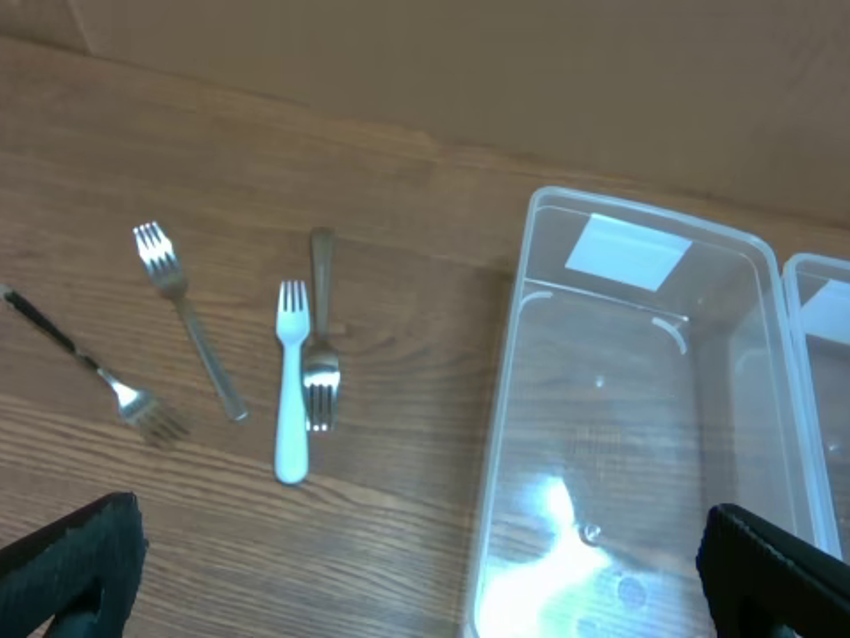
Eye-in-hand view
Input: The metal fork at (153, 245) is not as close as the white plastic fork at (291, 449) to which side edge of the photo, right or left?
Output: Right.
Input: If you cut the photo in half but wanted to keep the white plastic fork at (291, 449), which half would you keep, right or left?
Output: Left.
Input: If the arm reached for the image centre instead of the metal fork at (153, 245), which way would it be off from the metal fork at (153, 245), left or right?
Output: Right.
